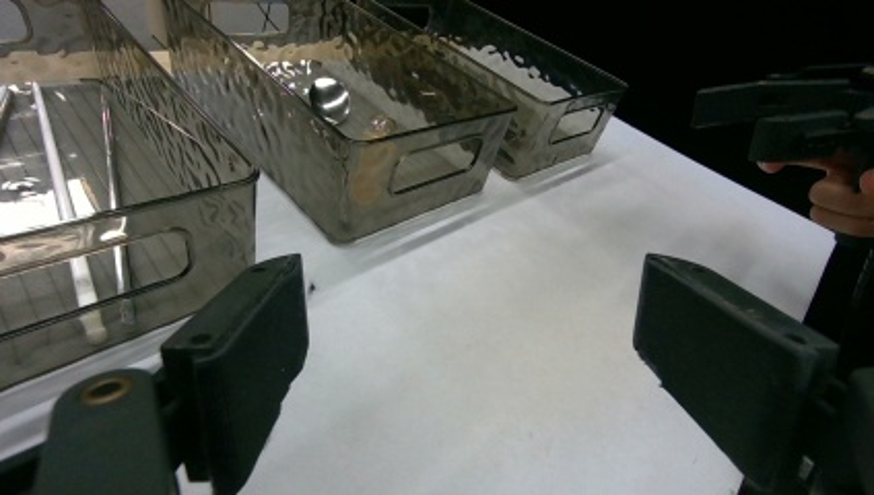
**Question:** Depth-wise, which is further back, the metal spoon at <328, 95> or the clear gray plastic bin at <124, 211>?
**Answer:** The metal spoon, I'd say.

